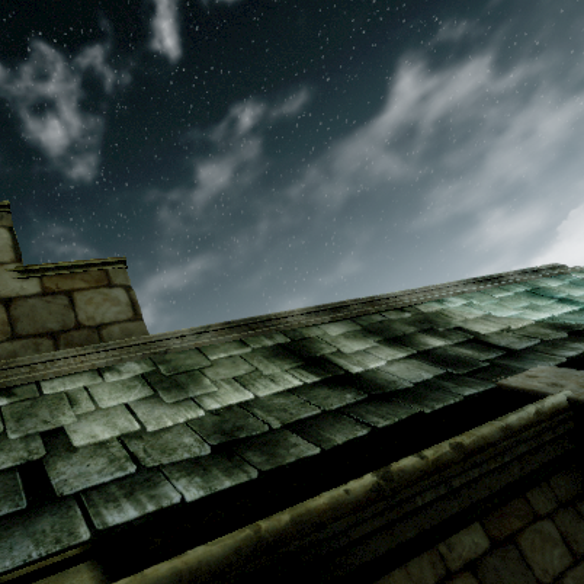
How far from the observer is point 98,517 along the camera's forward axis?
195 cm

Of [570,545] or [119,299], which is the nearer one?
[570,545]

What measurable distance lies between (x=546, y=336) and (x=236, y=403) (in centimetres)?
334

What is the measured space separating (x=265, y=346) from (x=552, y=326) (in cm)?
315

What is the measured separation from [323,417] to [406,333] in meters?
1.97

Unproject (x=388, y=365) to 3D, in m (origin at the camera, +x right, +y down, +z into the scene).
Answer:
(0.79, 0.64, 4.02)

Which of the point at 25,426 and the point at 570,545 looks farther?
the point at 570,545

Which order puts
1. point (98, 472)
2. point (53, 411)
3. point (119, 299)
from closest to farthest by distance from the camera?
point (98, 472) → point (53, 411) → point (119, 299)

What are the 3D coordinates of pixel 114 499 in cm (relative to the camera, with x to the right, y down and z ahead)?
(-87, 102, 210)

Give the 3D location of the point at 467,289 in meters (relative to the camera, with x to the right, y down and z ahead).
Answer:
(2.16, 0.02, 6.27)

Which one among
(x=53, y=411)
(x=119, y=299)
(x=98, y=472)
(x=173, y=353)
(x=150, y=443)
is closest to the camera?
(x=98, y=472)

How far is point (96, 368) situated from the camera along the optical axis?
133 inches

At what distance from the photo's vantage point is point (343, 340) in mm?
4431

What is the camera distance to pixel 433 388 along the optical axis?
11.8 feet

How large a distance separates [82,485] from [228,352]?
6.05ft

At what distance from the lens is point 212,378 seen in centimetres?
347

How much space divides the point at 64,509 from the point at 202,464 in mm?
734

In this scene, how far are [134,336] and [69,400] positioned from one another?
46.1 inches

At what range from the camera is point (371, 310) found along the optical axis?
17.1ft

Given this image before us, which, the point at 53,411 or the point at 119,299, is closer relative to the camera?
the point at 53,411

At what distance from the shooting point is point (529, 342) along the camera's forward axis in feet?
15.4

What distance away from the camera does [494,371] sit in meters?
3.96

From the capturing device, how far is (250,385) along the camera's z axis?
3.44 meters
